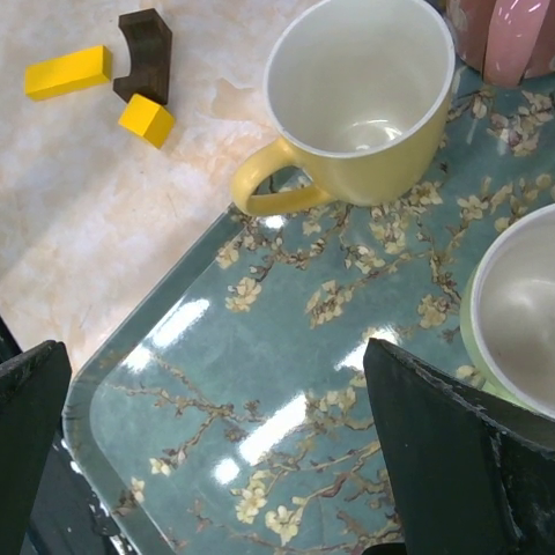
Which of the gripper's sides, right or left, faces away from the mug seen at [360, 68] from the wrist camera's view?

Left.

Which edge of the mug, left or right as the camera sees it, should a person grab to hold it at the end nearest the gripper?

Left.

